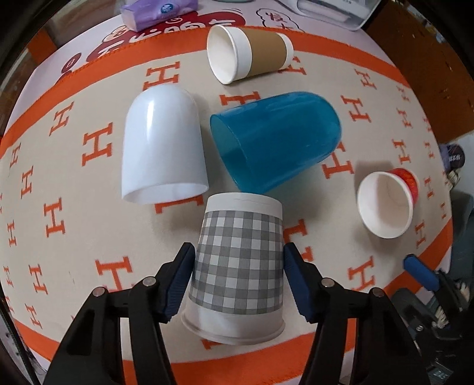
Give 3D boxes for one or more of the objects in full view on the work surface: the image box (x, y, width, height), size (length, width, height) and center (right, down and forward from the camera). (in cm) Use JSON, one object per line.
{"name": "white plastic cup", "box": [122, 84, 87, 120], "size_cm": [8.5, 5.9, 5.6], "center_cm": [-5.6, -3.9, 13.5]}

